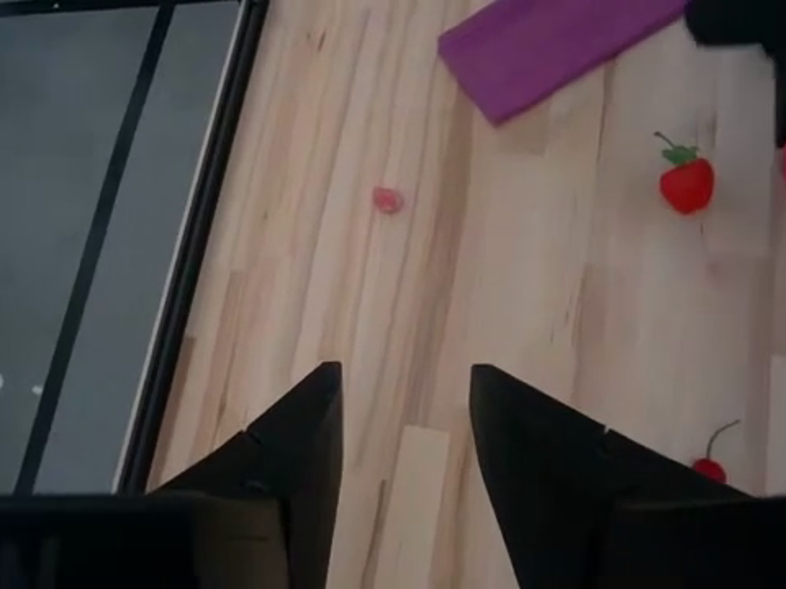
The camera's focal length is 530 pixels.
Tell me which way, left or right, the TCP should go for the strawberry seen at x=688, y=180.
Right for the strawberry seen at x=688, y=180.
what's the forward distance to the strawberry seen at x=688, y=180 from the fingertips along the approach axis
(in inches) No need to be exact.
The strawberry seen at x=688, y=180: 13 in.
